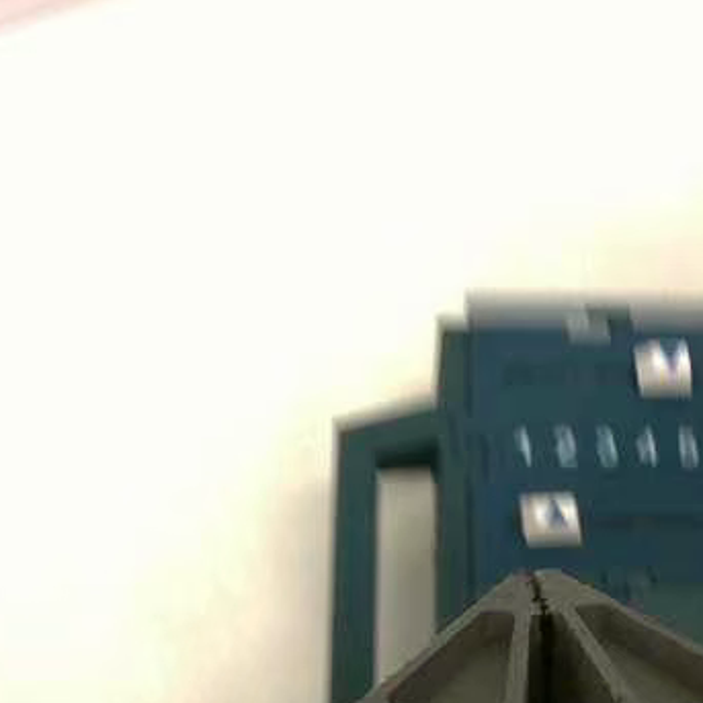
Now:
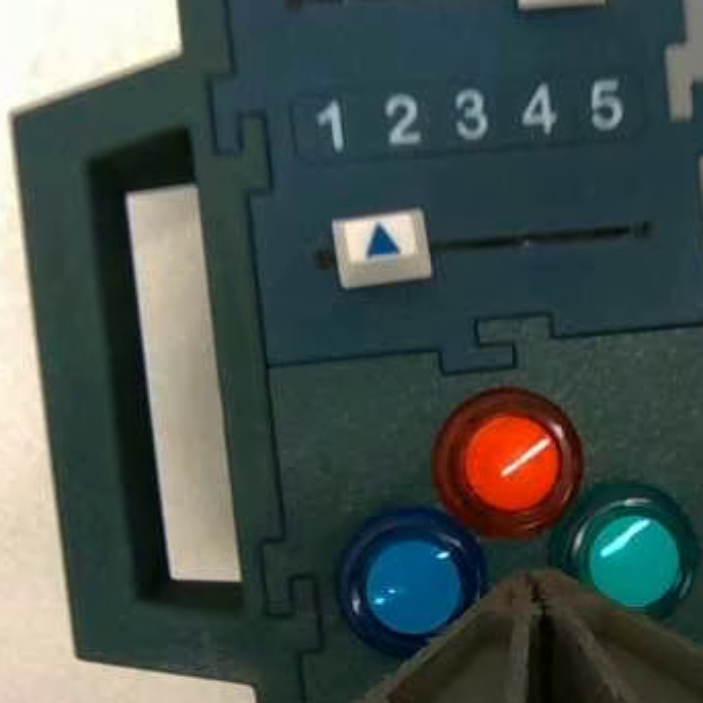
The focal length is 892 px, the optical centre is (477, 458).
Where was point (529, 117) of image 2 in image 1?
[642, 453]
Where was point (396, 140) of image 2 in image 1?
[563, 463]
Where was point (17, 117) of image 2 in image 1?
[343, 431]
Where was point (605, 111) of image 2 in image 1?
[688, 458]
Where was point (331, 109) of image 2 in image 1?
[522, 435]
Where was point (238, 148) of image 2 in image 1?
[467, 451]
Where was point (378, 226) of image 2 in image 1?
[546, 500]
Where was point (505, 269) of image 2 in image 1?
[624, 539]
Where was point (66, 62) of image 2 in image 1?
[324, 392]
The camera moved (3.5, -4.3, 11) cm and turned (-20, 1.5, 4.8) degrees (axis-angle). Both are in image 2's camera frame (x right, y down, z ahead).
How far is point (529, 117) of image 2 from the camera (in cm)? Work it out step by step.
Same point in image 1: (642, 453)
Lens distortion: small
Without the rotation = (642, 453) rotated by (20, -1.5, -4.8) degrees = (613, 115)
Disparity in x = 613 - 529 = 84 px
Pixels from centre = 613 - 477 = 136 px
Depth = (focal length * move right - pixels from centre * move ahead) / disparity = (892 * 3.5 - 136 * 11) / 84 = (3122 - 1496) / 84 = 1626 / 84 = 19.4 cm
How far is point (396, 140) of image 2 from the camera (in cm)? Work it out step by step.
Same point in image 1: (563, 463)
Lens distortion: small
Without the rotation = (563, 463) rotated by (20, -1.5, -4.8) degrees = (530, 133)
Disparity in x = 530 - 396 = 134 px
Pixels from centre = 530 - 477 = 53 px
Depth = (focal length * move right - pixels from centre * move ahead) / disparity = (892 * 3.5 - 53 * 11) / 134 = (3122 - 583) / 134 = 2539 / 134 = 18.9 cm
